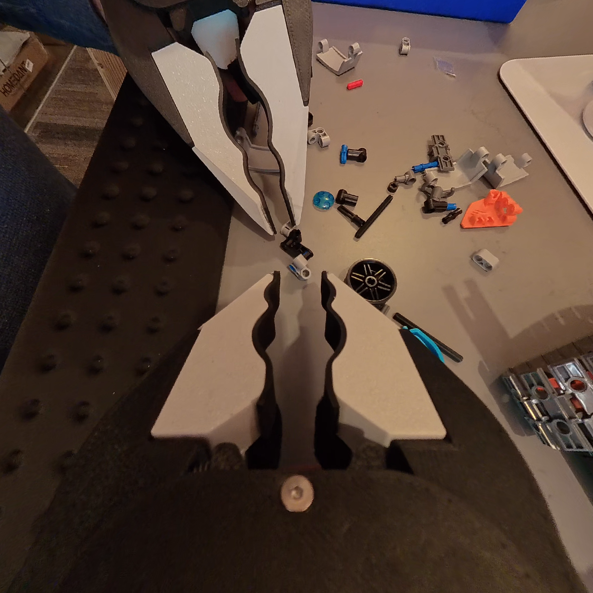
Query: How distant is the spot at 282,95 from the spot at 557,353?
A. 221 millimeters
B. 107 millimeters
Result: A
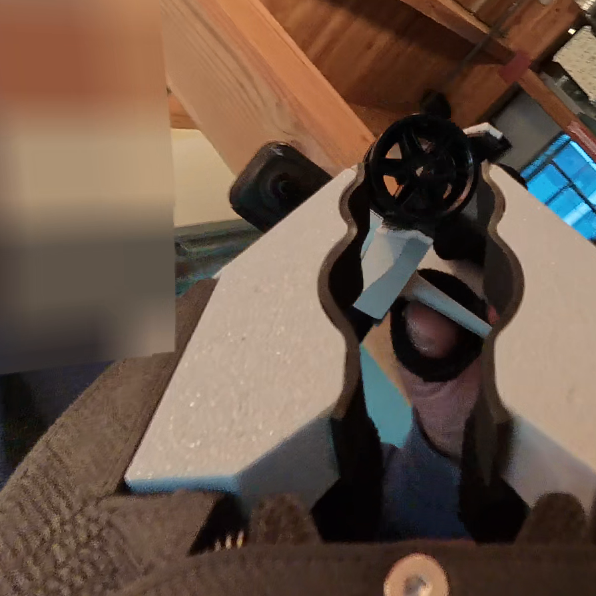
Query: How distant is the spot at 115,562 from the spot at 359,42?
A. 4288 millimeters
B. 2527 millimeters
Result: A
